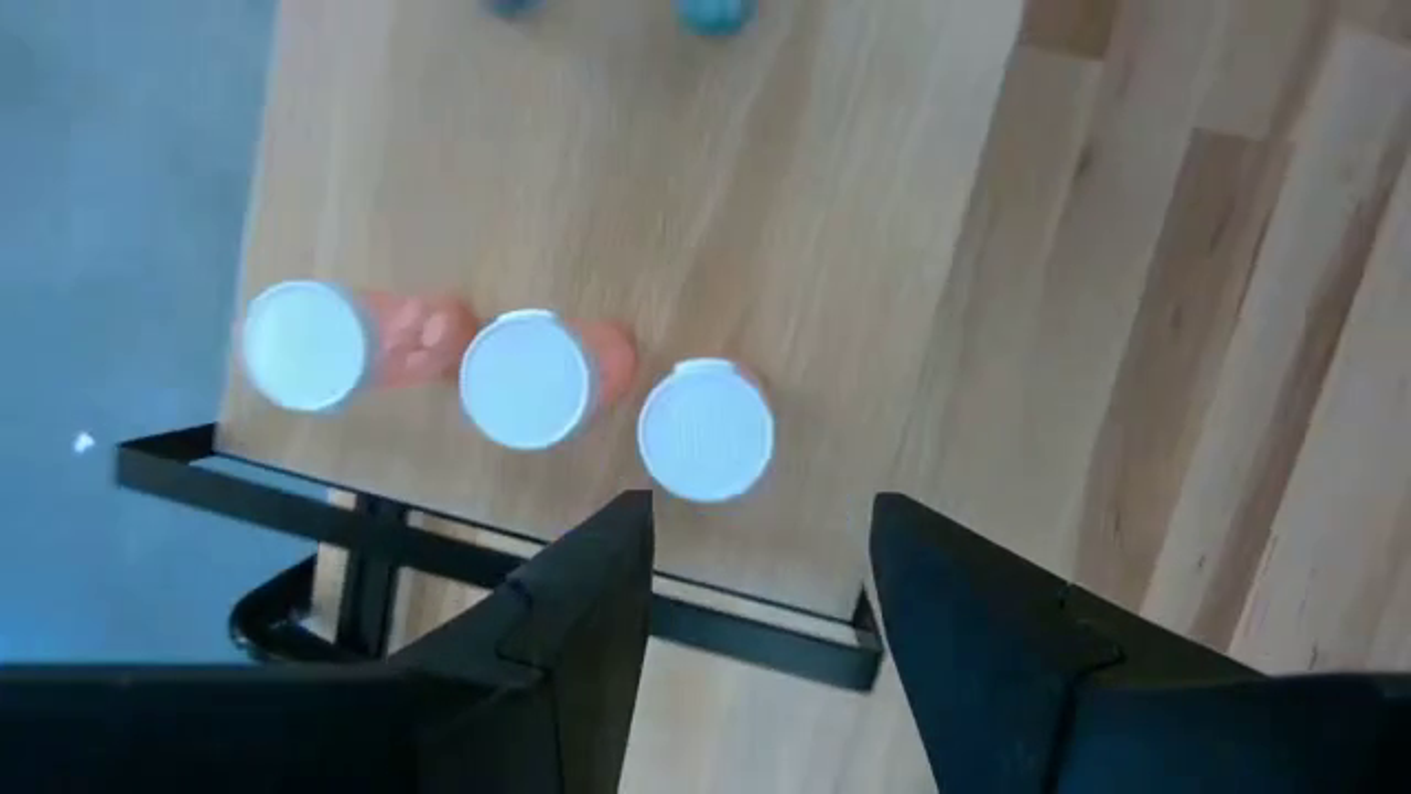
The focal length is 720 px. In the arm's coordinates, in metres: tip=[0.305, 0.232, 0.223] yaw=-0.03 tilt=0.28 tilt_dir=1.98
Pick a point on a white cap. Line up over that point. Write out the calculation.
White cap: at (708, 420)
Going straight down, the gripper lands at: (787, 444)
Gap right in the image: about -0.013 m
Gap up in the image: about 0.013 m
Image right, in the arm's axes = (cos(yaw), sin(yaw)) = (cos(-0.03), sin(-0.03)) = (1.000, -0.030)
Image up, in the arm's axes = (-sin(yaw), cos(yaw)) = (0.030, 1.000)
Move = gap right * image right + gap up * image up = -0.013 * (1.000, -0.030) + 0.013 * (0.030, 1.000) = (-0.013, 0.013) m
New position = tip + move = (0.305, 0.232) + (-0.013, 0.013) = (0.292, 0.245) m
Length of the move = sqrt((-0.013)^2 + 0.013^2) = 0.018 m
Lined up before moving (within 0.02 m)? 0.018 < 0.02, so yes
